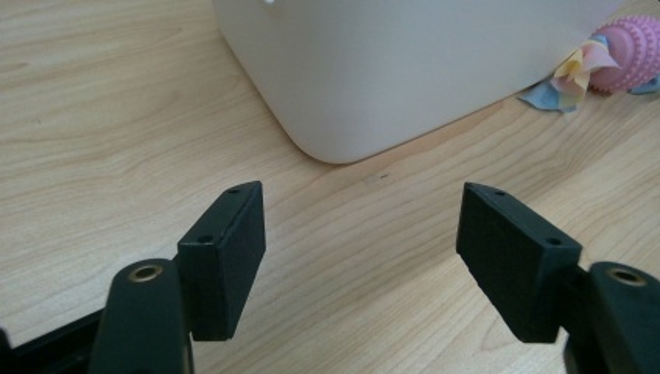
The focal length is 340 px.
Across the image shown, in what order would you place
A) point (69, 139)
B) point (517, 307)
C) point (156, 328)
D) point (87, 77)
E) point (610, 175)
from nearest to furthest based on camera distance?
1. point (156, 328)
2. point (517, 307)
3. point (69, 139)
4. point (87, 77)
5. point (610, 175)

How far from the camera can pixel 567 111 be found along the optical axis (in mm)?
269

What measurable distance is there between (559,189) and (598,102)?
0.12 m

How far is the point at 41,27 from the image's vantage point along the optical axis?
230mm

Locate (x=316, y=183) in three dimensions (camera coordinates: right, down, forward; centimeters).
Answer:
(-0.8, -0.3, 20.5)

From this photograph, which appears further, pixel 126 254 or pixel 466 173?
pixel 466 173

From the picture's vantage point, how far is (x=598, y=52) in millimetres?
241

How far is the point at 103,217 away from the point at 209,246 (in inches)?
5.52

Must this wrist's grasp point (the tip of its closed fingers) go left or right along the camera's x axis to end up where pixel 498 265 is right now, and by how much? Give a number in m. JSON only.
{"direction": "right", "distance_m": 0.032}

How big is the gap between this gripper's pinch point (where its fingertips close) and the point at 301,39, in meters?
0.08

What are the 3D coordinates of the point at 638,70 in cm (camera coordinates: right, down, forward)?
(23.8, -9.0, 25.9)

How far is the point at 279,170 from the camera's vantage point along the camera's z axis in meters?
0.20

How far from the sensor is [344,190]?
205 millimetres

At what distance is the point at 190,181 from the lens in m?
0.19

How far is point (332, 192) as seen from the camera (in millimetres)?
203

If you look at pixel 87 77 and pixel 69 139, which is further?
pixel 87 77

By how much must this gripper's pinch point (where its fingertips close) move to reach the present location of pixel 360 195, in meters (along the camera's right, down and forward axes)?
(0.009, -0.002, 0.092)

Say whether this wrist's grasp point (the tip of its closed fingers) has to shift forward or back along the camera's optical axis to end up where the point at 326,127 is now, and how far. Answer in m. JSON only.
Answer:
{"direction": "forward", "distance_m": 0.064}

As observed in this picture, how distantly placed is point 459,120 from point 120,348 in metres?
0.25

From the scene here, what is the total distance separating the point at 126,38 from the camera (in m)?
0.24

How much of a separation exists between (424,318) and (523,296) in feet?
0.36

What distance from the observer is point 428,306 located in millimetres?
179

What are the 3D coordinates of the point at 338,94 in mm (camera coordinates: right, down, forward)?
(4, -42, 153)

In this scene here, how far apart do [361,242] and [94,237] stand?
0.14 metres

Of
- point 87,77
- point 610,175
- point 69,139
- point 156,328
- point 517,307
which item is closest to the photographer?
point 156,328
